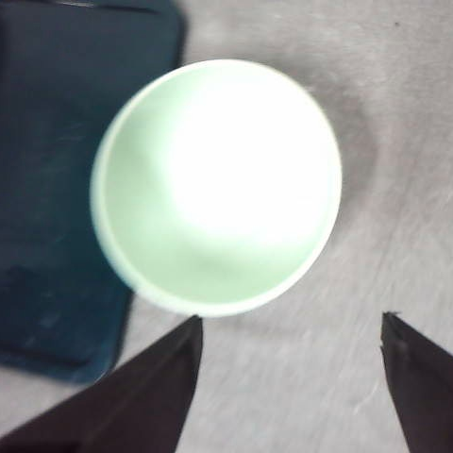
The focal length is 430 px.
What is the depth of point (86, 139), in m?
0.299
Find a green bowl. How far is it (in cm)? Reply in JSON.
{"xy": [216, 176], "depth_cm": 29.0}
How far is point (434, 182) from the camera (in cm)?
26.9
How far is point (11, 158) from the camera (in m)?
0.305
